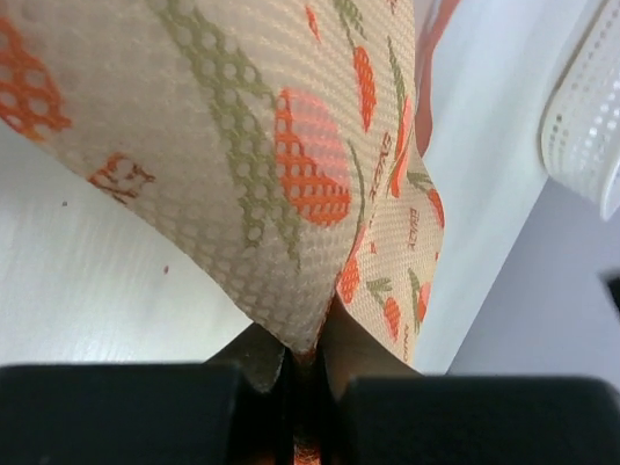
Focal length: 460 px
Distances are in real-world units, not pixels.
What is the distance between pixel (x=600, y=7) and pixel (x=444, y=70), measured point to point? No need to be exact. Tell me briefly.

Between pixel (x=600, y=7) and pixel (x=444, y=70), the distance is 29 centimeters.

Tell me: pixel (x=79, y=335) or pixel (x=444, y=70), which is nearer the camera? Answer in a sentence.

Out of pixel (x=79, y=335) and pixel (x=444, y=70), closest to the camera is pixel (x=79, y=335).

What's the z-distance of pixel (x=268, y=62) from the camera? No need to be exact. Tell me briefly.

Along the camera's viewing axis, pixel (x=268, y=62) is 7 centimeters out.

